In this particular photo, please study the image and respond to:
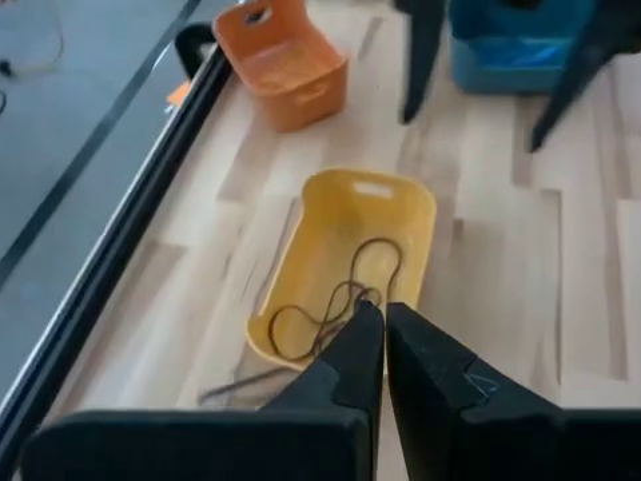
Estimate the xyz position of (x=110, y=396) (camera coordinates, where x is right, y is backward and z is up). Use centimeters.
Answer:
(-15.8, -33.1, -11.7)

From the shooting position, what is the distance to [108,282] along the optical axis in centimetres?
37.5

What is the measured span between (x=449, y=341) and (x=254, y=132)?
40.2 centimetres

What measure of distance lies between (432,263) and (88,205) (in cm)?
157.4

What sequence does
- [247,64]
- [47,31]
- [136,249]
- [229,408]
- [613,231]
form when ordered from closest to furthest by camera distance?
1. [229,408]
2. [613,231]
3. [136,249]
4. [247,64]
5. [47,31]

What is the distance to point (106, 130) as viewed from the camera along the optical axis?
70.94 inches

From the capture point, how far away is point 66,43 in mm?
2161

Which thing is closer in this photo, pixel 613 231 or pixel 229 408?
pixel 229 408

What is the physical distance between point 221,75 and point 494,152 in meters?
0.31

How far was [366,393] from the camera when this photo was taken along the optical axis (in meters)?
0.06

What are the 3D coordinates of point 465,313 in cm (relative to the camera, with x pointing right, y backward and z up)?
(11.0, -32.1, -5.5)

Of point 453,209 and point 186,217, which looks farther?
point 186,217

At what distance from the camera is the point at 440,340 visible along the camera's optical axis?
0.268 ft

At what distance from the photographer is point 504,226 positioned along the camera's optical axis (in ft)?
1.16

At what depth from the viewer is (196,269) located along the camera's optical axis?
37.7 centimetres

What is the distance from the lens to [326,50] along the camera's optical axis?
0.46 m

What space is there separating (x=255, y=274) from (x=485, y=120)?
0.863 ft

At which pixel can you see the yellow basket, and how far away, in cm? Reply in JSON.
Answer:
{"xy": [350, 250], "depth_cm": 35.9}
